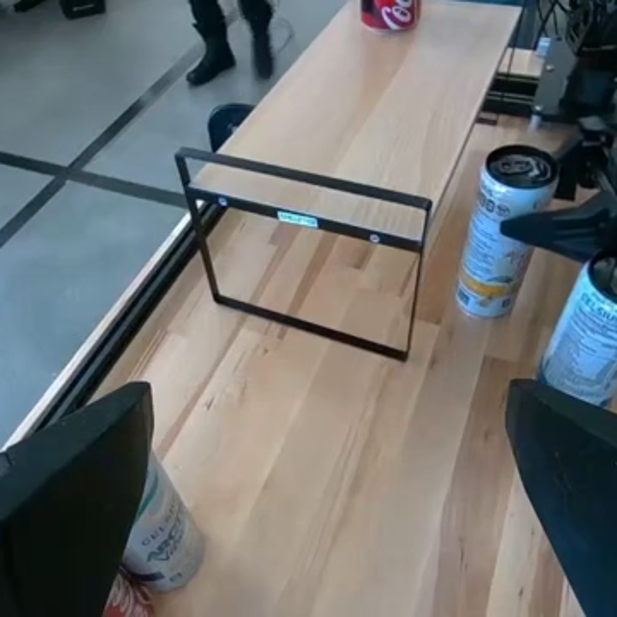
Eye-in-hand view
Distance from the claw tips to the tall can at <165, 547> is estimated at 285 millimeters.
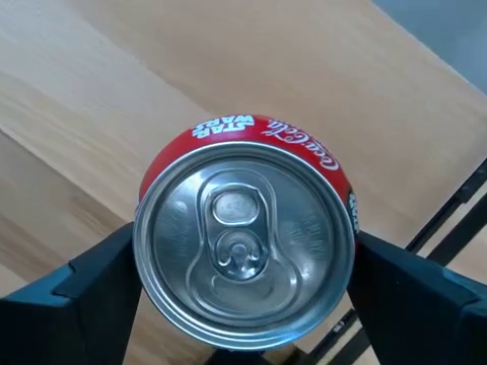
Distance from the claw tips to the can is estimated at 28 millimeters.
